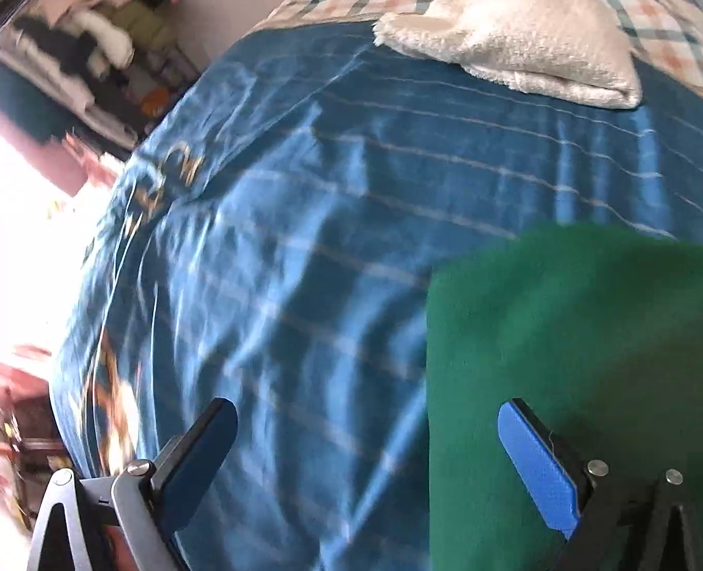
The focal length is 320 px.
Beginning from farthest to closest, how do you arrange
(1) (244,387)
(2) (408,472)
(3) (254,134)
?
1. (3) (254,134)
2. (1) (244,387)
3. (2) (408,472)

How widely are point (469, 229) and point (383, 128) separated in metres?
0.150

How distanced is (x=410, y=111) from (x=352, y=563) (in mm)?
430

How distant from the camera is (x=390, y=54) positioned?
0.352 metres

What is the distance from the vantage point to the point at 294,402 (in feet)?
0.780

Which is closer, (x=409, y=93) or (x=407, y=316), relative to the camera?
(x=407, y=316)

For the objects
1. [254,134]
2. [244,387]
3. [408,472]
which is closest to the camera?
[408,472]

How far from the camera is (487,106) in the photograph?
282 millimetres

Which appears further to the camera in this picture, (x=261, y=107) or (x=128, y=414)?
(x=261, y=107)

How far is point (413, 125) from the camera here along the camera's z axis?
29.6 centimetres

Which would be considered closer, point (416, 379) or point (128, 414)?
point (416, 379)

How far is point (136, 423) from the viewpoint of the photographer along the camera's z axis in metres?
0.285

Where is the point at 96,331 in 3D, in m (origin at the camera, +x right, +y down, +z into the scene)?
(-0.381, 0.059, 0.356)

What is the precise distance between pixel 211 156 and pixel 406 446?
412 millimetres

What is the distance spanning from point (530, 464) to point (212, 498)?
0.915 ft

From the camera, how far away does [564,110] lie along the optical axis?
0.832 ft

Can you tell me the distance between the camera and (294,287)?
10.65 inches

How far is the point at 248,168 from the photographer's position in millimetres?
347

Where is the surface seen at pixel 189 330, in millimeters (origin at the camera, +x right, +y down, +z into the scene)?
(-168, 44, 297)

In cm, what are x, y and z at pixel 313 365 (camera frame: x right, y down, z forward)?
(-3.0, 6.2, 24.4)

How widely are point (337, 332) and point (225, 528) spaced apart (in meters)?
0.218

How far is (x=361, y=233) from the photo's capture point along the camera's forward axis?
0.270 metres

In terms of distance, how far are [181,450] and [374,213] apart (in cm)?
23.7
